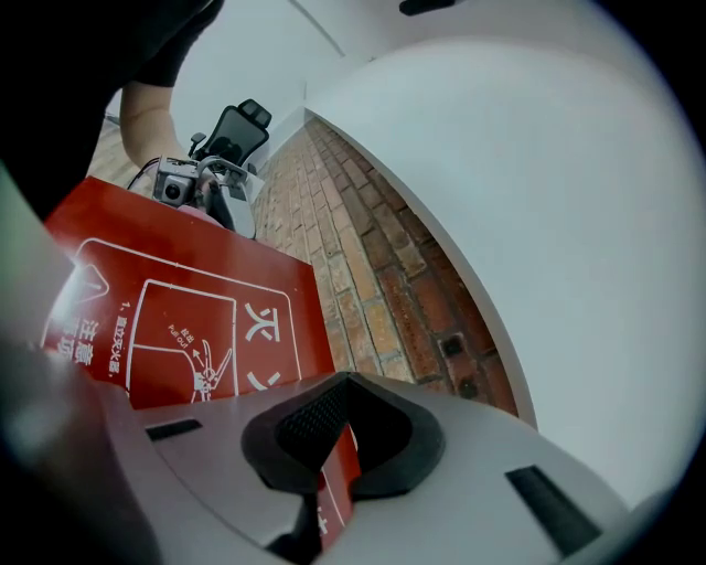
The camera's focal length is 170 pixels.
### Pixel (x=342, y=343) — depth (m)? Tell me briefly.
Along the camera's viewing axis, pixel (x=342, y=343) is 0.379 m out.

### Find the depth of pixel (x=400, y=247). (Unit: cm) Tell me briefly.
From the lens, pixel (x=400, y=247) is about 36.4 cm away.

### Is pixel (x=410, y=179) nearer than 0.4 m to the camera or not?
Yes

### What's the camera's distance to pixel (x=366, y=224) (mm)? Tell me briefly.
The range from the camera to pixel (x=366, y=224) is 438 mm.

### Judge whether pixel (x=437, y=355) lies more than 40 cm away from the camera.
No

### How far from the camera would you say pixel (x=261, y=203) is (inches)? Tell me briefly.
The z-distance from the camera to pixel (x=261, y=203) is 40.9 in.

